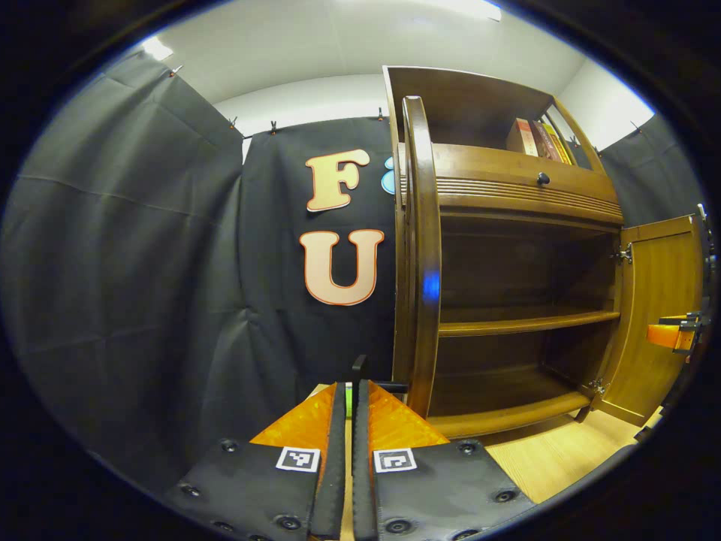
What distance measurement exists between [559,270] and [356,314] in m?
0.804

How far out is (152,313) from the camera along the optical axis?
1.518ft

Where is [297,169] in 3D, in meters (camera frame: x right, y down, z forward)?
(-0.287, -0.528, 0.987)

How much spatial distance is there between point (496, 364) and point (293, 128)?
1.486m

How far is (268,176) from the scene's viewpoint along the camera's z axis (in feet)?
3.235

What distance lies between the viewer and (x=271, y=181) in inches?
38.89

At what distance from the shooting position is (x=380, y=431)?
0.077 meters

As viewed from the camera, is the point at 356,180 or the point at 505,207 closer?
the point at 505,207

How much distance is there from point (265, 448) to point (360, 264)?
0.873m

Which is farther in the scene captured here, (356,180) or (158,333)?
(356,180)

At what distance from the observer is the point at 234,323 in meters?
0.806

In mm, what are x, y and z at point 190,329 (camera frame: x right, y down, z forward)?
(-546, 214, 612)

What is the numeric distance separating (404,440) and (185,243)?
31.79 inches

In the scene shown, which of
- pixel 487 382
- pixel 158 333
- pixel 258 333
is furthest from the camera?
pixel 258 333

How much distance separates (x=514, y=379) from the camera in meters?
0.603

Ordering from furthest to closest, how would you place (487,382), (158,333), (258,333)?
1. (258,333)
2. (487,382)
3. (158,333)

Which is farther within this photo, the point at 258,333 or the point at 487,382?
the point at 258,333

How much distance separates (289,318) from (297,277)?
20.8 cm

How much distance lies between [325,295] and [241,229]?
470 mm

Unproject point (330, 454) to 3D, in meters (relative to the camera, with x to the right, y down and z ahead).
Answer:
(-0.010, 0.074, 0.061)

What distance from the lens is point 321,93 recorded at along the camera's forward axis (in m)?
1.016

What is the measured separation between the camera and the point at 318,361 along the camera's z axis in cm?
98.9

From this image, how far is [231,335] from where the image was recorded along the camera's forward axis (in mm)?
780
